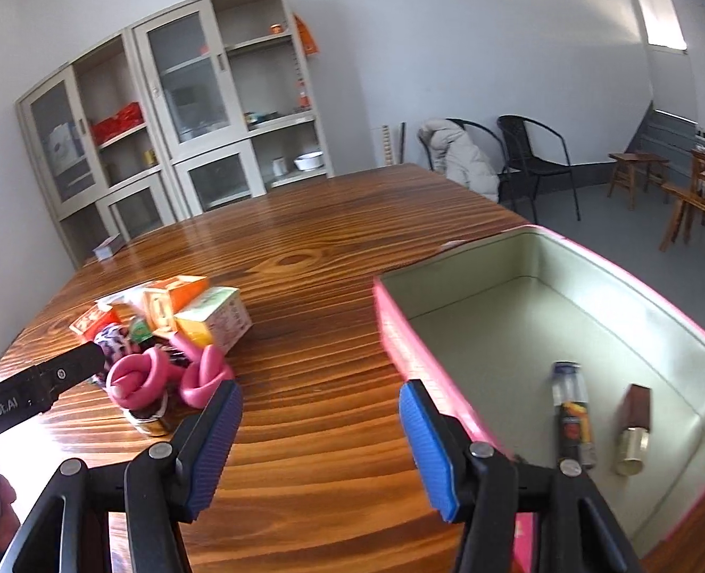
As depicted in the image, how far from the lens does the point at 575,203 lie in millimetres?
2002

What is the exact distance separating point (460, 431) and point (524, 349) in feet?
0.57

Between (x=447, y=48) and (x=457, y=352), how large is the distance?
2.35 metres

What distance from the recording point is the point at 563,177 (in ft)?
7.88

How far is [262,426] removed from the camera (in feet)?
0.69

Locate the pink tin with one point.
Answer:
(688, 331)

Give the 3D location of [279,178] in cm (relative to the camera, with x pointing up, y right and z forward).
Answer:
(61.2, -40.3, 174.7)

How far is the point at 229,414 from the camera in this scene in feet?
0.31

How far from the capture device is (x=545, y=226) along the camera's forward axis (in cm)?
197.1

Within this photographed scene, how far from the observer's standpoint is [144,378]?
0.22m

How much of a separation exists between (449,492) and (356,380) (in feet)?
0.57

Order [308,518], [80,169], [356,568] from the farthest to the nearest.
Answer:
[80,169] > [308,518] > [356,568]

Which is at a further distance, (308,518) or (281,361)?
(281,361)

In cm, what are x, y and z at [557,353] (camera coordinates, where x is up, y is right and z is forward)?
(-4.8, 15.9, 21.2)

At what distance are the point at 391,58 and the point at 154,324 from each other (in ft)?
7.03

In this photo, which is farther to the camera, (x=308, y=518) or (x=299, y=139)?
(x=299, y=139)

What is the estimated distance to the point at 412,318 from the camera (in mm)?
277

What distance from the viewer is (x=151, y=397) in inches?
8.16
